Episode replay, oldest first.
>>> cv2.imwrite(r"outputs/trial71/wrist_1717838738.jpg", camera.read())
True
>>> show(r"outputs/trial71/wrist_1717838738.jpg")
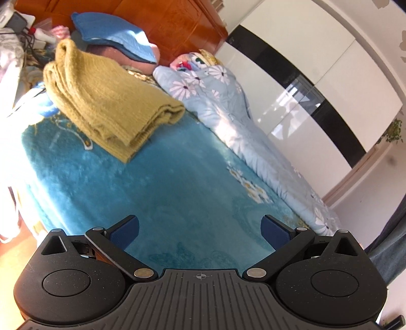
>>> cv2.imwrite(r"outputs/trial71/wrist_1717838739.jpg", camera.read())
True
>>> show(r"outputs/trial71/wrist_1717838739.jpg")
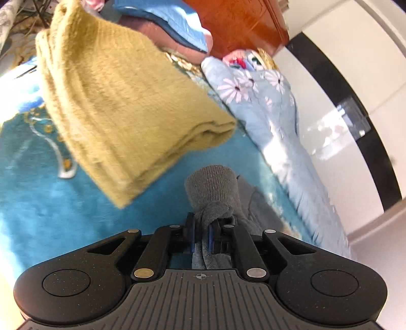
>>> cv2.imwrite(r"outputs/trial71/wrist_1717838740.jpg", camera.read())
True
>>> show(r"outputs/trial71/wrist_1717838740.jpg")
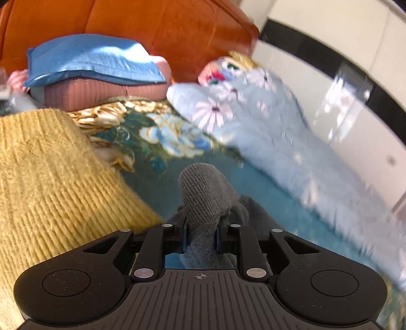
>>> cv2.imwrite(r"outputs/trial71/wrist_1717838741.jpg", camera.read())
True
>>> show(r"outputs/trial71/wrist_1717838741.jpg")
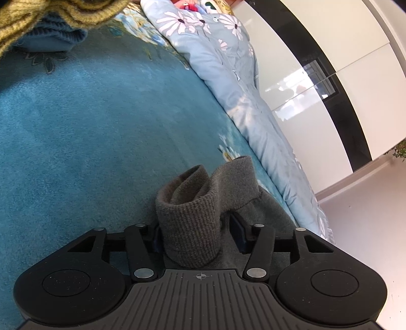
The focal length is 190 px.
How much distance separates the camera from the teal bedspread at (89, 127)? around 5.3 in
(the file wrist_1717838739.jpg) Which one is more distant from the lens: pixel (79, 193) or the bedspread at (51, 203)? pixel (79, 193)
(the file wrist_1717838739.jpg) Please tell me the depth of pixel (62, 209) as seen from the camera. around 5.3 in
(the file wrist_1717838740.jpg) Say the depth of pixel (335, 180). around 22.2 in
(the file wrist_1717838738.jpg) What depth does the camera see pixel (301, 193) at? around 33.9 in
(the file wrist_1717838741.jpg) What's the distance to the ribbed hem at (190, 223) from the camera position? around 4.3 in
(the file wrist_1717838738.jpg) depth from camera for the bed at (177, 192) around 13.5 in
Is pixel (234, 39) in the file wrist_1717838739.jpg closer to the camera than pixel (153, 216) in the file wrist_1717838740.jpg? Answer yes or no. no
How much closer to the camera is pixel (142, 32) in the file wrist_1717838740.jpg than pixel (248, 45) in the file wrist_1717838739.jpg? 19.1 in
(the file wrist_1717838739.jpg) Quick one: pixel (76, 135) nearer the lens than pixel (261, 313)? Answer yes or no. no
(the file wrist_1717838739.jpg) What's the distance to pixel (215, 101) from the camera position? around 23.8 in
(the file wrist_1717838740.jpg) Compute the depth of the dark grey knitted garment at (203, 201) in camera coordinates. around 4.6 in
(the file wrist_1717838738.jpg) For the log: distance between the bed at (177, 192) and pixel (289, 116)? around 73.8 in
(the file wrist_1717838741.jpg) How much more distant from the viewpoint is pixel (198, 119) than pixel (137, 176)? around 6.6 in
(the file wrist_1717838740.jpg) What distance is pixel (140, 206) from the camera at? around 5.0 in
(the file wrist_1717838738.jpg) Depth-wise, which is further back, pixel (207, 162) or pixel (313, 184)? pixel (313, 184)
